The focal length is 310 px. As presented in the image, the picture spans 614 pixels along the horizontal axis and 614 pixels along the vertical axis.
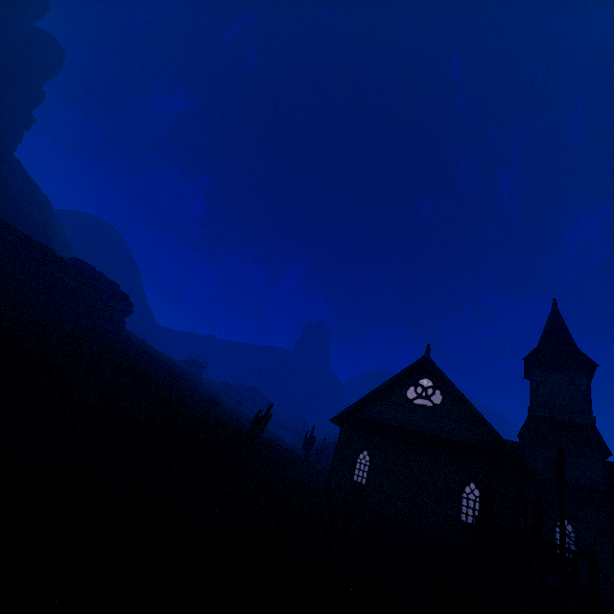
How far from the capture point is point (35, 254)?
2891cm

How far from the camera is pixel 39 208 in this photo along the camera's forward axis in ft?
170

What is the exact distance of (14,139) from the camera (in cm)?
5391

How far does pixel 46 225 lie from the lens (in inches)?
2035

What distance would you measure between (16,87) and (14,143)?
8.97 metres

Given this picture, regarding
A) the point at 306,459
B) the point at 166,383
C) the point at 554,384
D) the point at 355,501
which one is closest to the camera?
the point at 355,501

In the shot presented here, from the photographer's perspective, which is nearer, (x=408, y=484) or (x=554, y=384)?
(x=408, y=484)

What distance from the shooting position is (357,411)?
824 inches

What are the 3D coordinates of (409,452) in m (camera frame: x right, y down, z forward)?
(6.00, 8.54, 18.03)

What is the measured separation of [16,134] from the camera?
176 feet

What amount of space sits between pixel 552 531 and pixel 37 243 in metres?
46.6

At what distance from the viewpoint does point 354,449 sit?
777 inches

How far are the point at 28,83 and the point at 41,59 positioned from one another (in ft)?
22.5

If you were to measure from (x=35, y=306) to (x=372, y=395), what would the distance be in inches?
995

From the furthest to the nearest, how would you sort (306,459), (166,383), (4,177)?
(4,177) > (306,459) > (166,383)

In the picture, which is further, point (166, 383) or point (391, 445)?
point (166, 383)

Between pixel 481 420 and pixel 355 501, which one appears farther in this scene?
pixel 355 501

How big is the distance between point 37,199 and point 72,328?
44.6 meters

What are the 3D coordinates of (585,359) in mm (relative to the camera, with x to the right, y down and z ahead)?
(19220, 3606, 21172)

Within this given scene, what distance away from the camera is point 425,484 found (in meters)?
16.8

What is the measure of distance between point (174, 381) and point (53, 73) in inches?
2730

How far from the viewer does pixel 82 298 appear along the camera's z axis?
104ft

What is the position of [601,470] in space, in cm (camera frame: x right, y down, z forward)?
(1717, 955, 1792)
